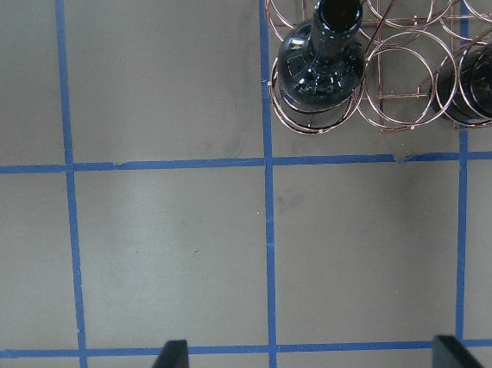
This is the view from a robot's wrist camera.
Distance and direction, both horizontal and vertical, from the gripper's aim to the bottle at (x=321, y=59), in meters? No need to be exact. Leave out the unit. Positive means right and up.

[+0.02, +0.15]

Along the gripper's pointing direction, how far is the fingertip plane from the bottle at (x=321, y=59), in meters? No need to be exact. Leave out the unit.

0.14

